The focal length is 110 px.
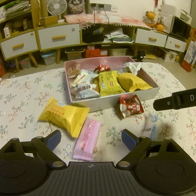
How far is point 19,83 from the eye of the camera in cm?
35.7

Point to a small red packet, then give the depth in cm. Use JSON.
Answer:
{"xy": [102, 68], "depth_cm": 36.4}

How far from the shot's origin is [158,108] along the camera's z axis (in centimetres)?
16.4

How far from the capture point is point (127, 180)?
0.045 meters

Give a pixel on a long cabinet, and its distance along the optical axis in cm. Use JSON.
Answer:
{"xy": [60, 37], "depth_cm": 86.9}

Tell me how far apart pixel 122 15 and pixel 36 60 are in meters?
1.111

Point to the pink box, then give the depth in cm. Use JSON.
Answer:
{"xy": [115, 100], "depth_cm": 27.6}

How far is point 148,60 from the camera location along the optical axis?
4.160 feet

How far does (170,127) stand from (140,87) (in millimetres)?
144

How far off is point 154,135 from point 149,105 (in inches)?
4.49

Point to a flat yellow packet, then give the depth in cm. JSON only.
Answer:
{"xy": [109, 83], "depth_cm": 30.4}

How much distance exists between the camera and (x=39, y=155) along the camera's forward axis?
6.6 cm

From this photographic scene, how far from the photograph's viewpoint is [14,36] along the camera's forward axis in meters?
0.689

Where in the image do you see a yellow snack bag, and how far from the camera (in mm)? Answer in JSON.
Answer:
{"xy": [64, 115], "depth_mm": 221}

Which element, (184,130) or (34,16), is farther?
(34,16)

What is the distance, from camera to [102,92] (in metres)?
0.301

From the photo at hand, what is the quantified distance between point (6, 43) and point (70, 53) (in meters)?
0.672

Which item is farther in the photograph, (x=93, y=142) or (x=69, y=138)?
(x=69, y=138)

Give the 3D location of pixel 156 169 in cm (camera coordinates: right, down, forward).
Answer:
(3.5, 4.0, 4.9)

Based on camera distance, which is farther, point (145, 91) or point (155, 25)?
point (155, 25)

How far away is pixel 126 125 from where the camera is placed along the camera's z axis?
260 mm

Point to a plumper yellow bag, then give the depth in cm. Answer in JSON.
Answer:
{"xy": [132, 83], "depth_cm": 28.3}

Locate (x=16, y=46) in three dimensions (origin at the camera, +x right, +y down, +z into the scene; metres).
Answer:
(-0.742, -0.495, 0.760)
